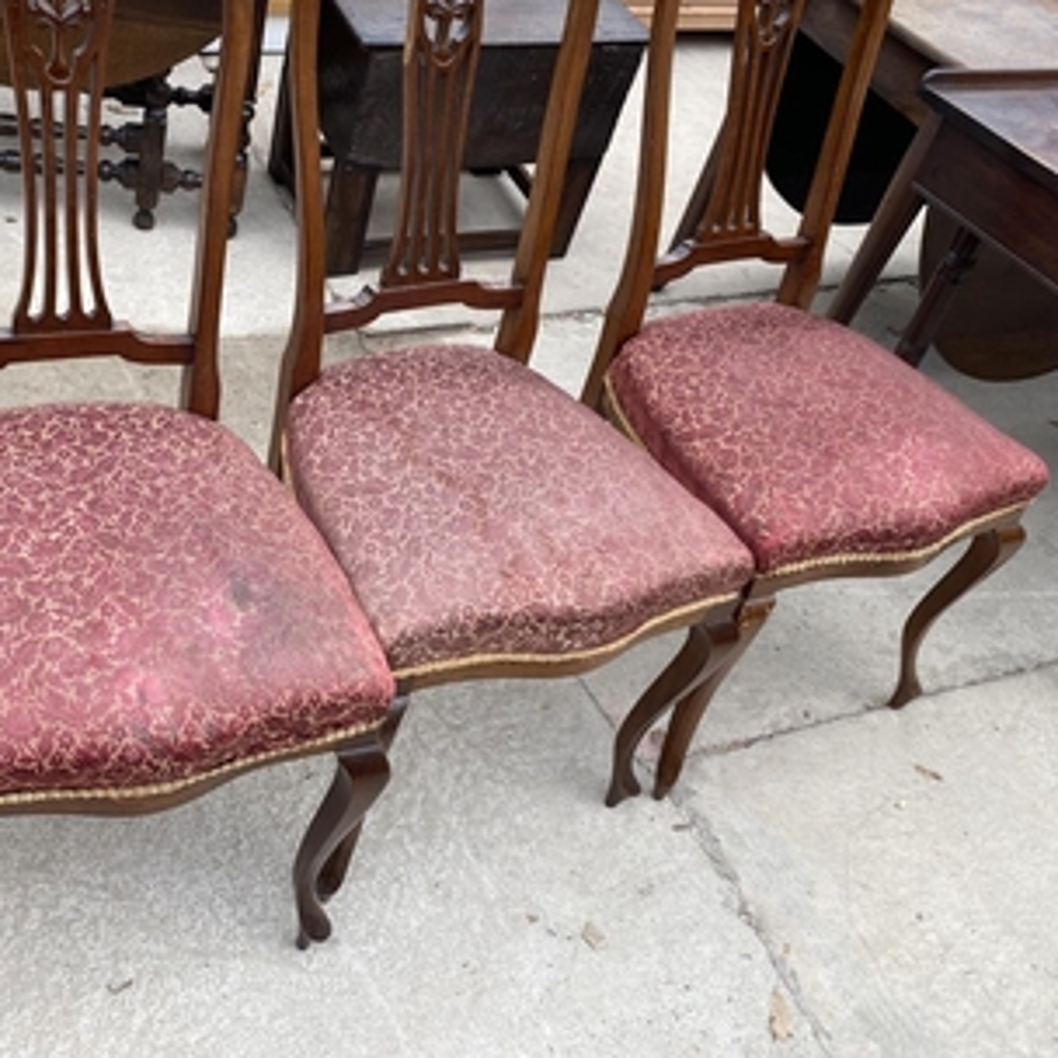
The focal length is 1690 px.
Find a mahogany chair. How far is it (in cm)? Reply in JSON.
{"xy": [99, 502], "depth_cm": 160.4}
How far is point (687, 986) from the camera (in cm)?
180.3
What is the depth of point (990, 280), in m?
2.49
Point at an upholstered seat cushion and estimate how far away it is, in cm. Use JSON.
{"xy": [92, 614], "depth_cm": 149.8}
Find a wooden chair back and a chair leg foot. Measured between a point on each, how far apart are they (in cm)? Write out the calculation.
Wooden chair back: pixel (50, 67), depth ≈ 163.5 cm
Chair leg foot: pixel (339, 826), depth ≈ 164.4 cm
Offset across the image ≈ 78.6 cm
Depth offset = 164.4 - 163.5 = 0.9 cm
Distance = √(offset across the image² + depth offset²) = √(78.6² + 0.9²) = 78.6 cm
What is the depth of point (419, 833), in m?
1.90
